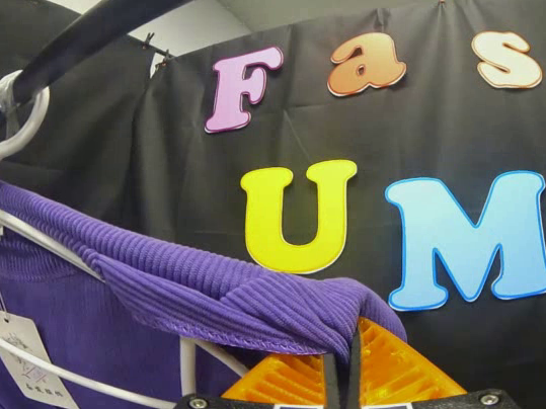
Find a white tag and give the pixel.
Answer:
[26,372]

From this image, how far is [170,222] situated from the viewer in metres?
0.989

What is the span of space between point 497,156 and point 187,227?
2.822 ft

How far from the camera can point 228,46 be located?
1.118 metres

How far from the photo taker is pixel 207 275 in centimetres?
12.1

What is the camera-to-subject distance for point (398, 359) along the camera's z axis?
3.80 inches

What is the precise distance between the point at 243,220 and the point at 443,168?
0.534m

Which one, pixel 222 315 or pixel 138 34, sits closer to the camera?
pixel 222 315

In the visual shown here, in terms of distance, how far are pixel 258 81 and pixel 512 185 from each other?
2.711 feet

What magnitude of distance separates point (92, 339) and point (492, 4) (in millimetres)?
1198

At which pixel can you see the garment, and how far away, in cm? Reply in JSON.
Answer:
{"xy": [97, 304], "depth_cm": 17.5}

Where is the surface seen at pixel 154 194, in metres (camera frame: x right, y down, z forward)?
(-0.389, -0.027, 1.014)

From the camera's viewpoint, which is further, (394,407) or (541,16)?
(541,16)

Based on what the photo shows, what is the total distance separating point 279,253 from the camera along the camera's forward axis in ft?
2.658

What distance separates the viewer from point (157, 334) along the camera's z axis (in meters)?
0.180

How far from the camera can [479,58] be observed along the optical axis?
0.636 m

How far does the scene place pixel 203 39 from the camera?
190.7 centimetres

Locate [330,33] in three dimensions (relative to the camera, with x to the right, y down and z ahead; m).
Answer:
(0.167, -0.632, 0.916)

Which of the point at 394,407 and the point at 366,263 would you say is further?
the point at 366,263
